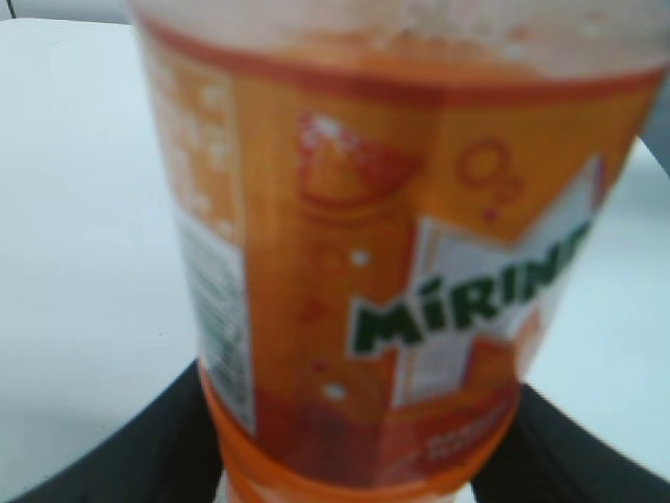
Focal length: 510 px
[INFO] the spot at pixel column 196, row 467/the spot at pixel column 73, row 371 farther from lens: The spot at pixel column 73, row 371
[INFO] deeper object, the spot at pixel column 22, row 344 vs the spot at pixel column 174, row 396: The spot at pixel column 22, row 344
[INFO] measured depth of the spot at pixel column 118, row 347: 21 centimeters
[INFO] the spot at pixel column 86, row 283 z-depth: 23 centimeters
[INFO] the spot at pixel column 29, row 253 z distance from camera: 25 centimeters
